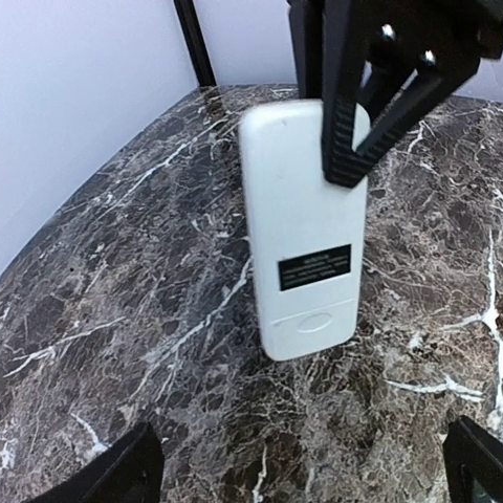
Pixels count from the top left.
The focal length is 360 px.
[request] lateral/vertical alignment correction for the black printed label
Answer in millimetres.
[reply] 2 millimetres right, 14 millimetres up
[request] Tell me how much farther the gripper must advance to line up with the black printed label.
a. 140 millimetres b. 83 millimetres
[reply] b
